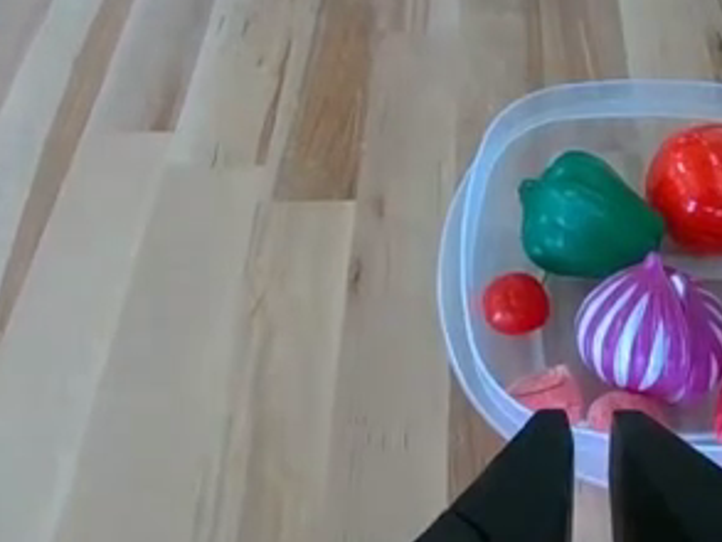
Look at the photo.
**Question:** Is the ribbed magenta onion toy at (654, 326) less than 43 centimetres away from where the picture was taken? (yes/no)
**Answer:** Yes.

**Question:** Where along the depth axis is the smooth round red tomato toy at (715, 183), counting from the camera? Roughly is fine.
**Answer:** 29 centimetres.

**Question:** What depth does the camera see the small red ball at (513, 304) at? Roughly is fine.
**Answer:** 31 centimetres.

**Question:** From where this photo was taken, how far away is pixel (439, 469)? Roughly is fine.
**Answer:** 29 centimetres.

